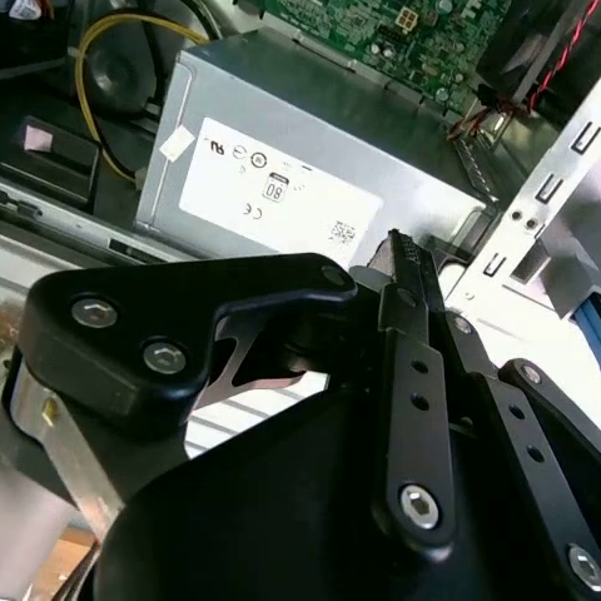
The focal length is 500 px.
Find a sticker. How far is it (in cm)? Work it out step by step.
Pixel: (249, 188)
Edge pixels: (191, 162), (361, 240)
Size in pixels = √((361 − 191)² + (240 − 162)²) = 187 px
Actual size ≈ 7.7 cm
Distance = focal length × actual size ÷ size in pixels = 500 × 7.7 ÷ 187 = 20.6 cm
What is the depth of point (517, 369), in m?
0.120
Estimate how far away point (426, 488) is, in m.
0.069
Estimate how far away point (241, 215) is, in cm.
21.5
